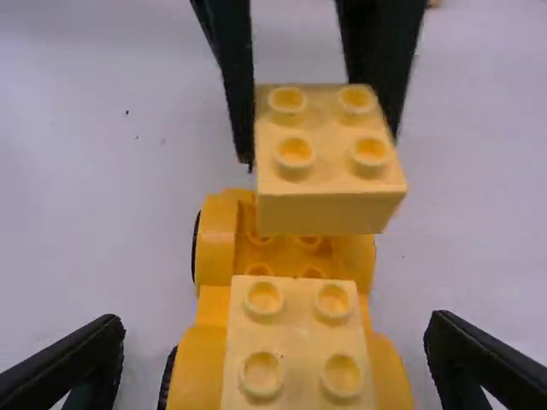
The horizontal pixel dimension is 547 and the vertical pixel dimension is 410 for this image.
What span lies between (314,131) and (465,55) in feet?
0.936

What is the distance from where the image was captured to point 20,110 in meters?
0.181

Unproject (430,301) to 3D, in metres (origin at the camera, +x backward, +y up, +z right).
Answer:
(-0.128, -0.035, 0.060)

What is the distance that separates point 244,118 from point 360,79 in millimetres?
43

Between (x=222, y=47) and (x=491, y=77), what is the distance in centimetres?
27.2

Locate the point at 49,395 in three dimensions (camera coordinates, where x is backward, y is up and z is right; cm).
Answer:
(-6.5, -3.7, -4.4)

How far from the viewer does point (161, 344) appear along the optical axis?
108mm

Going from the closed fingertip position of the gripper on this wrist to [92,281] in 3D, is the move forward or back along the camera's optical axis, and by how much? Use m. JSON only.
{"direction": "forward", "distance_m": 0.025}

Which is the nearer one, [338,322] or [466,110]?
[338,322]

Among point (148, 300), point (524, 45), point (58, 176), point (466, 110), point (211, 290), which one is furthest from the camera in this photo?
point (524, 45)

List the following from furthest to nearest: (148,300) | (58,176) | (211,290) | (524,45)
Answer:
(524,45)
(58,176)
(148,300)
(211,290)

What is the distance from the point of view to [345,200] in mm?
72

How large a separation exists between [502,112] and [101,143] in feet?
0.836

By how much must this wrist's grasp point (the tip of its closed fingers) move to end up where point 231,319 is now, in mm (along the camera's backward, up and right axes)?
(22, 11, -10)

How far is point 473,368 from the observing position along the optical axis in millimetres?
74

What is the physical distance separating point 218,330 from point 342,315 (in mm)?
30

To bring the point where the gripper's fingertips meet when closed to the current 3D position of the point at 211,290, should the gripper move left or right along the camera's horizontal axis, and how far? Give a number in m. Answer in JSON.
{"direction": "left", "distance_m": 0.019}

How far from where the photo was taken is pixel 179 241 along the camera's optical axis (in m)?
0.135

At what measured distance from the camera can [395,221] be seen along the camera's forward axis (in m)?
0.153

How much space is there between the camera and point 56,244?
0.422ft

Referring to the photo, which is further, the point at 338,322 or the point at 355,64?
the point at 355,64

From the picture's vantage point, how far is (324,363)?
6.8 centimetres

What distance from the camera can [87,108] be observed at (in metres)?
0.187

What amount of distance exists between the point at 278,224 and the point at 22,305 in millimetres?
97

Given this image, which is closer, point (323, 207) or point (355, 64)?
point (323, 207)

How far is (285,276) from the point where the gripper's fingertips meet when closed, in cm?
1.6

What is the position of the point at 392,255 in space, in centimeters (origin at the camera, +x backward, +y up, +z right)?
(-14.0, -2.0, 4.9)
